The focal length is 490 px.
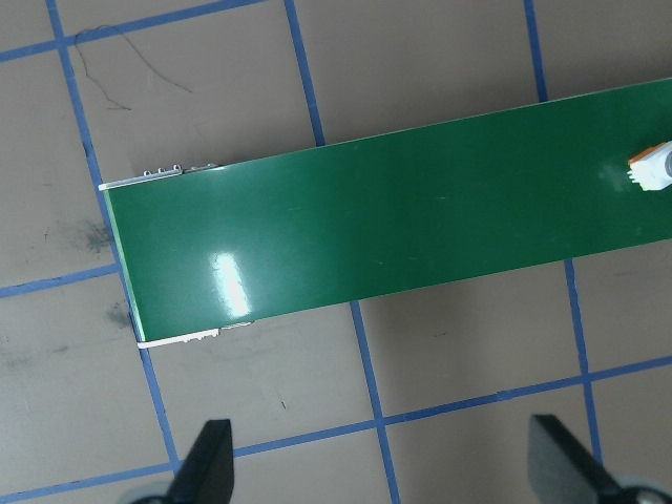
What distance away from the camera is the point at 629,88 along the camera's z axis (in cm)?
44.0

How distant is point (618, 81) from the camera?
1.680 ft

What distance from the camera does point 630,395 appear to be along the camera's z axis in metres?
0.553

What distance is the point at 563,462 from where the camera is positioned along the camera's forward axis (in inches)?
4.79

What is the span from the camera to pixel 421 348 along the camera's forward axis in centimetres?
54.4

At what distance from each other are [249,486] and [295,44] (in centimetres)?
49.5

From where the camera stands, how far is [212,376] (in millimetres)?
546

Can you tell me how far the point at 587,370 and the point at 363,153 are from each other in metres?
0.358

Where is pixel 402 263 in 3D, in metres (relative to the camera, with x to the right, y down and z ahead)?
(0.057, 0.013, 0.456)

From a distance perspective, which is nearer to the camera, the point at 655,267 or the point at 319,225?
the point at 319,225

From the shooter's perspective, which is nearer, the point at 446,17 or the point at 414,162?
the point at 414,162

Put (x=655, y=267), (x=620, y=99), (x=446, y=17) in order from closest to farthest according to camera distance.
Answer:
(x=620, y=99) → (x=446, y=17) → (x=655, y=267)

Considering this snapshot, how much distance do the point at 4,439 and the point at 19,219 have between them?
254 mm

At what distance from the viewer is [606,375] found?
1.806 feet

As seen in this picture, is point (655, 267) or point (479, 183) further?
point (655, 267)

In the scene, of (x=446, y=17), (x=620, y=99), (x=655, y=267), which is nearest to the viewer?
(x=620, y=99)

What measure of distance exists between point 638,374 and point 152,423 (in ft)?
1.824

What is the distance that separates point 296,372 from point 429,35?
0.390 m

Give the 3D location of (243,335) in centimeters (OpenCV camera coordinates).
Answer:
(-11.0, 9.6, 54.0)

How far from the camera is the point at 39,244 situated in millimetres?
526

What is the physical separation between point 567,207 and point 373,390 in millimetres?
282

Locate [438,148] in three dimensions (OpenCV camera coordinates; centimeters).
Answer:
(8.8, -9.2, 44.4)

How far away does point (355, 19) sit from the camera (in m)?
0.502
